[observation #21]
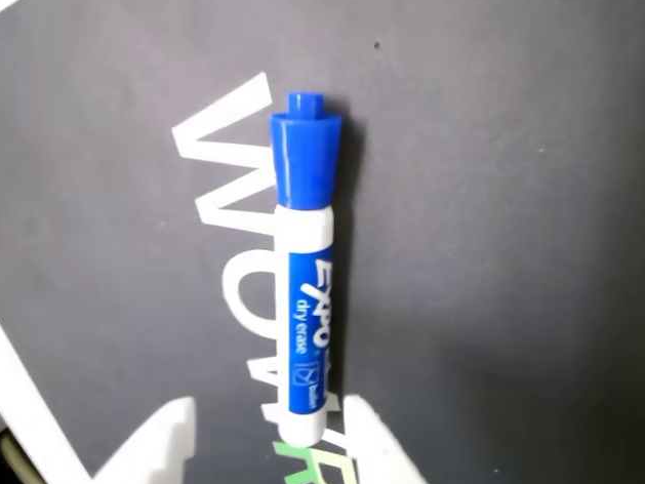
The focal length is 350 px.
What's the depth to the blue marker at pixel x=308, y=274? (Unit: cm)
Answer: 9.9
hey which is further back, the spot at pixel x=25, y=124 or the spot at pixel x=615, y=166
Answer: spot at pixel x=25, y=124
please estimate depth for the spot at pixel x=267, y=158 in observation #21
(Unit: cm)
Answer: 10.9
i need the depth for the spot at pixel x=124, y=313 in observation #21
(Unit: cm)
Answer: 16.4
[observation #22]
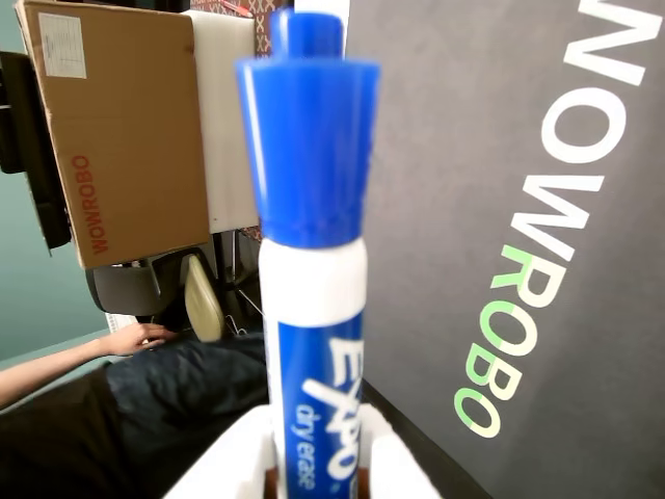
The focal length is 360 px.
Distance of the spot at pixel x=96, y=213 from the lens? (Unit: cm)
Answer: 68.1
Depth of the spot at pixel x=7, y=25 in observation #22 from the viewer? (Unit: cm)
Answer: 158.0
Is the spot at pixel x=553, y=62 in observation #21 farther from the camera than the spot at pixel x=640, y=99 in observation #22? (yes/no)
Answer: no
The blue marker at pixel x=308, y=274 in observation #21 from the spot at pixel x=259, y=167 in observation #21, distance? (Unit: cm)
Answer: 3.8
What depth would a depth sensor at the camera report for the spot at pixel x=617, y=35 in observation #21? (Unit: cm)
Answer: 7.2
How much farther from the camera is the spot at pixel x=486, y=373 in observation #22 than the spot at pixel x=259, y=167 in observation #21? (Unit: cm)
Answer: 16.2
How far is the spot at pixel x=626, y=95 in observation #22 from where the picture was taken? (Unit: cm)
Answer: 17.5
